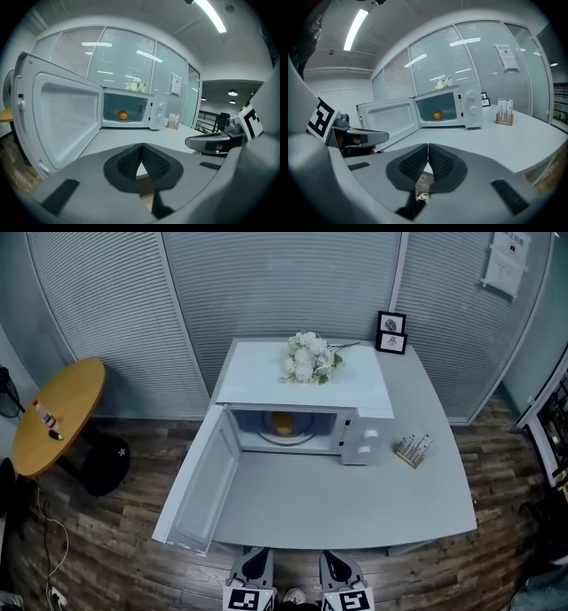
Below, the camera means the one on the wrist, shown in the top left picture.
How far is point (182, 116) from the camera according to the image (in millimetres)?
1708

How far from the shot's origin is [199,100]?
189.1 centimetres

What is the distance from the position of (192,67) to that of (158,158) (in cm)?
268.0

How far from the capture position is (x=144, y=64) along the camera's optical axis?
1036mm

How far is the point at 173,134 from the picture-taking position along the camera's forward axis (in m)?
0.45

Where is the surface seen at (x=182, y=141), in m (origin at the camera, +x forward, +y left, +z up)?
(0.350, -0.262, -0.183)

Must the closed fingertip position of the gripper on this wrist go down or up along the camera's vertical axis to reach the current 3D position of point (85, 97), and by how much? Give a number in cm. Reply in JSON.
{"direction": "up", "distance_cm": 10.6}

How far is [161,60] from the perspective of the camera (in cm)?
112.7

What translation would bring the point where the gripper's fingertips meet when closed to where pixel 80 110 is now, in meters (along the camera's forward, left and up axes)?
(0.069, 0.210, 0.056)

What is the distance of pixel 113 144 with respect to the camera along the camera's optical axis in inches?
10.29

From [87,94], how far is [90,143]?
0.20m

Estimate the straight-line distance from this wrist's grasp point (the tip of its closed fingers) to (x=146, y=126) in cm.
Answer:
36.3

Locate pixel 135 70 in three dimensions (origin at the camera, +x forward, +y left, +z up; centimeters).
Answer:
(101.4, 7.9, 70.5)

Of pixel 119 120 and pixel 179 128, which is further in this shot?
pixel 179 128

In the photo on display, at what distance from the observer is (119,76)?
949mm

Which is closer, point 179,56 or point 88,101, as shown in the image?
point 88,101

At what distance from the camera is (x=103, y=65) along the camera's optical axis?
831mm

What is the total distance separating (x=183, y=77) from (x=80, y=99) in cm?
199.4

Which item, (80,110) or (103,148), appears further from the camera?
(103,148)

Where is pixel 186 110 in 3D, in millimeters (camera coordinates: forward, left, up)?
(1739, -1373, 35)

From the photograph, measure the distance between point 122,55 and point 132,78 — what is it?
44.3 cm

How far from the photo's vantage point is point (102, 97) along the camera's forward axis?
34.1 centimetres

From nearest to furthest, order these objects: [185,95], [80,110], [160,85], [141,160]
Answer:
[141,160], [80,110], [160,85], [185,95]

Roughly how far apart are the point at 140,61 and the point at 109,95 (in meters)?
0.96

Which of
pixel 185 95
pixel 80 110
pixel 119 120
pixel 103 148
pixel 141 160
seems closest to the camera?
pixel 141 160

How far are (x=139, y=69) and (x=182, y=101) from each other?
51.08 inches

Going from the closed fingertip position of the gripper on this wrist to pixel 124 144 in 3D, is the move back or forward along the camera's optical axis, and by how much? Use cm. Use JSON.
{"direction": "forward", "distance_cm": 16.1}
